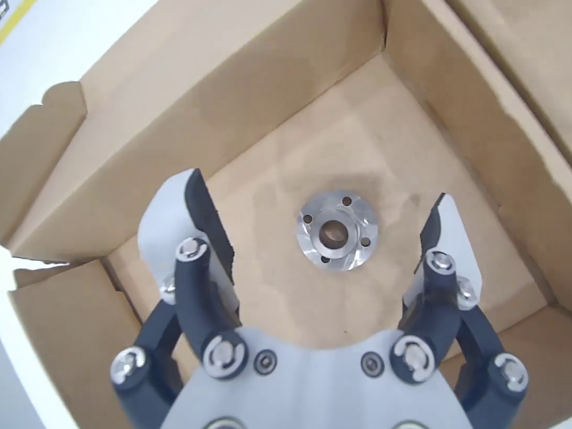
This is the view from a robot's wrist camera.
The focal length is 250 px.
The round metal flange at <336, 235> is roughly 5.6 centimeters across.
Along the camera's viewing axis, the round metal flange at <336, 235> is 16.0 centimeters out.
